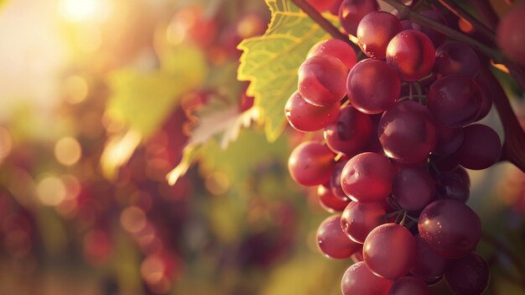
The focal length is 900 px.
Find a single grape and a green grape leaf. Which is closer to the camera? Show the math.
Single grape: at (449, 228), depth ≈ 29.2 cm
Green grape leaf: at (148, 99), depth ≈ 54.6 cm
Comparison: 29.2 < 54.6
Closer: single grape
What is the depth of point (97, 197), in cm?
71.3
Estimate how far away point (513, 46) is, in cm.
28.8
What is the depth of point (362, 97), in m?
0.300
